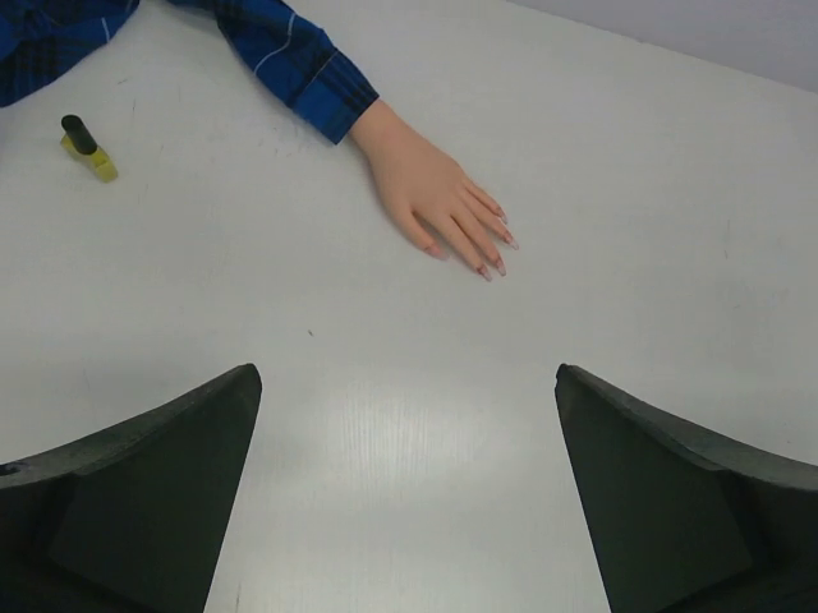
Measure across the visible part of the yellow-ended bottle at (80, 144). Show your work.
Actual size ≈ 6.4 cm
Edges: (62, 120), (109, 182)
Apparent size = √((109 − 62)² + (182 − 120)²) = 78 px
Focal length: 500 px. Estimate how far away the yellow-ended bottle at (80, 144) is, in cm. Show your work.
Distance = focal length × actual size ÷ apparent size = 500 × 6.4 ÷ 78 = 41.0 cm
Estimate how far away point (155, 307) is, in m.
0.423
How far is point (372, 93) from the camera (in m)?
0.468
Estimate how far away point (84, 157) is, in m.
0.427
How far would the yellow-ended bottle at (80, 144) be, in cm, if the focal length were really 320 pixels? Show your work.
Distance = focal length × actual size ÷ apparent size = 320 × 6.4 ÷ 78 = 26.3 cm
